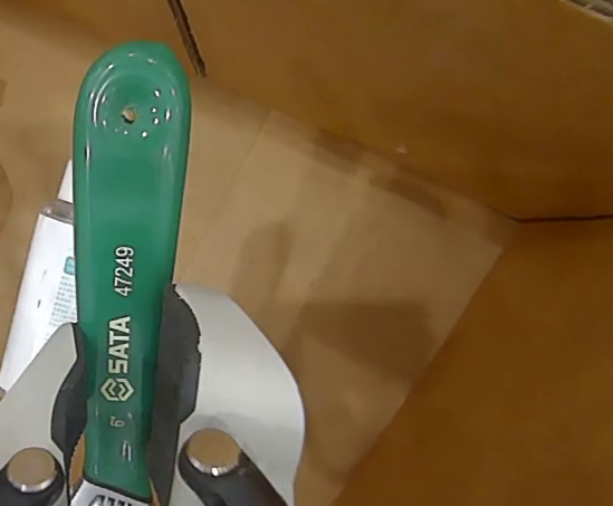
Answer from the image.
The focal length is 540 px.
am i right that the green-handled wrench at pixel (127, 210) is further from camera than the box floor at pixel (383, 288)
Answer: no
How far off is the spray bottle at pixel (37, 266) from whoever took this picture? Measure in cm.
Answer: 20.9cm
Given the spot at (28, 433) and the spot at (141, 325), return the one closer to the camera.
Answer: the spot at (28, 433)
I need the actual distance from the box floor at pixel (383, 288) to the spot at (60, 1), not the on-screen one. Measure in cm.
Answer: 17.8cm
Guess how far the spot at (586, 112) is from the lens. Measure in cm.
Answer: 13.0cm
the spot at (114, 480) vs the spot at (275, 122), which is further away
Answer: the spot at (275, 122)
